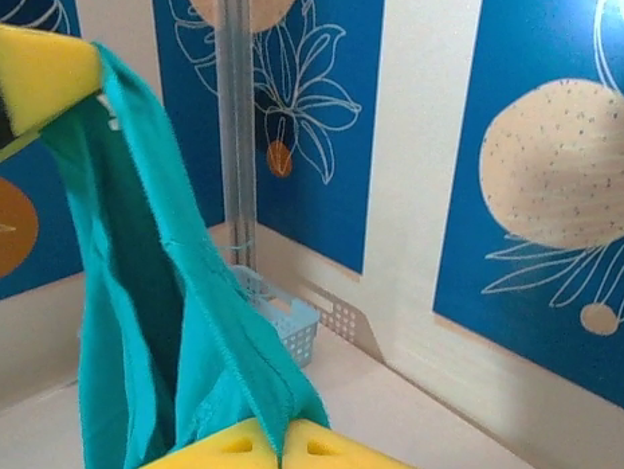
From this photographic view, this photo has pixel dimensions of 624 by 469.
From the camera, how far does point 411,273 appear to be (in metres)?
0.718

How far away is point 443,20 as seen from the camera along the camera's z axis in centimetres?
58.4

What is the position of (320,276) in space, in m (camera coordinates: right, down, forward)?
(0.012, 0.068, 0.863)

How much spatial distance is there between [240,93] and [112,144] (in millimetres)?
685

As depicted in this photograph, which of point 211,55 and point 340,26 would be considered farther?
point 211,55

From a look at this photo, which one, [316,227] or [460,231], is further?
[316,227]

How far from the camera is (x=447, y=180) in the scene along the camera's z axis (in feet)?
2.086

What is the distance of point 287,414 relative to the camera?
86 millimetres

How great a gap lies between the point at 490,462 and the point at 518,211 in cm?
30.8

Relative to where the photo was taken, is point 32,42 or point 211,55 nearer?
point 32,42

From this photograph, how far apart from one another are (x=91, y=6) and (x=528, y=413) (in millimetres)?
740

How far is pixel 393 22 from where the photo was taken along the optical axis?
2.060 ft

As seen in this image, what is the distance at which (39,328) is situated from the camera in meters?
0.749

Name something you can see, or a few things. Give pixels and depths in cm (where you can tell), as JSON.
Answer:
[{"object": "light blue basket", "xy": [287, 317], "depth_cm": 81.4}, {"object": "metal post", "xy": [239, 96], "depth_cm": 84.5}, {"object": "t-shirt", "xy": [138, 297]}]

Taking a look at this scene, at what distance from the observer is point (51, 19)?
0.631m

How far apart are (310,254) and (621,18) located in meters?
0.523

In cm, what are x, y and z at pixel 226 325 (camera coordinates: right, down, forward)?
(-1.6, 1.7, 9.5)

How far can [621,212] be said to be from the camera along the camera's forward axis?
1.672 feet
